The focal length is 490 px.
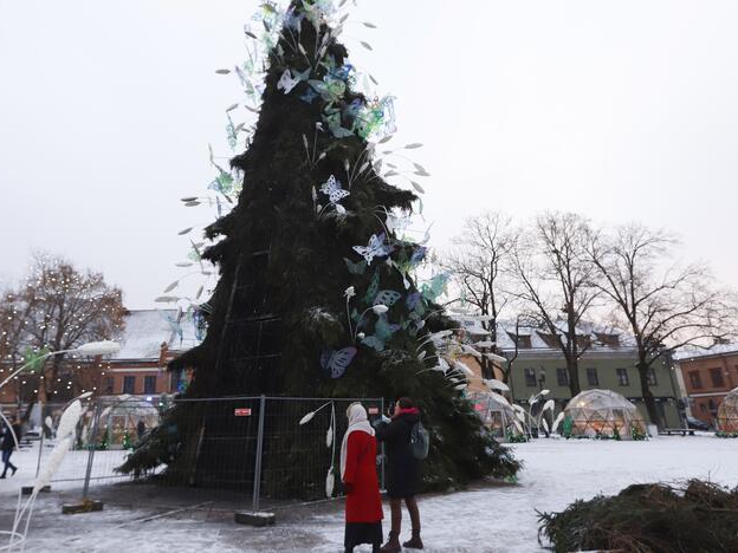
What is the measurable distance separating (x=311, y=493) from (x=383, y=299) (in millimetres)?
3789

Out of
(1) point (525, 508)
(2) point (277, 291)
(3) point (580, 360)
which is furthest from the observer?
(3) point (580, 360)

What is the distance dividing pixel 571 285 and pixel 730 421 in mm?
11911

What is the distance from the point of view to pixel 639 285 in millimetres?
32358

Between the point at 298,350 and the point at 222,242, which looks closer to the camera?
the point at 298,350

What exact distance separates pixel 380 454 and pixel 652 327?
29682 millimetres

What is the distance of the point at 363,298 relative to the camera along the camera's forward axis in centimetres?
994

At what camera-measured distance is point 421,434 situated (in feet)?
19.3

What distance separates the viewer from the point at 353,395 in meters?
8.86

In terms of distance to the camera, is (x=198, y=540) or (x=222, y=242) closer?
(x=198, y=540)

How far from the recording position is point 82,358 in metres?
32.4

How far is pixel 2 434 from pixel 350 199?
1470 centimetres

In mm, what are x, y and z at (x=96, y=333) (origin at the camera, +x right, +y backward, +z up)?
(-16867, -29164, -3547)

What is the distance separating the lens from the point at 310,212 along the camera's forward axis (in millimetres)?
10268

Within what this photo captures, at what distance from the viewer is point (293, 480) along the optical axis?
8.23 meters

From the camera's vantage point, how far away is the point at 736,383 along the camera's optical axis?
179 feet

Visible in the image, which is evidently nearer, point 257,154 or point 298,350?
point 298,350

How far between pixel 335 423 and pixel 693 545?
527 centimetres

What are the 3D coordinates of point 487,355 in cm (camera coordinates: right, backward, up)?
(242, -1037, -162)

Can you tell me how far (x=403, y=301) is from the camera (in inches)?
410

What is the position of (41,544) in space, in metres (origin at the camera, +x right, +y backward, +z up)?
(-3.81, -5.45, -3.12)

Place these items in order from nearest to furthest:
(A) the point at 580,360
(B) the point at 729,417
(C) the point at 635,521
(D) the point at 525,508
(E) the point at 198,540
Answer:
1. (C) the point at 635,521
2. (E) the point at 198,540
3. (D) the point at 525,508
4. (B) the point at 729,417
5. (A) the point at 580,360

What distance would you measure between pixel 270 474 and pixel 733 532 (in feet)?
20.5
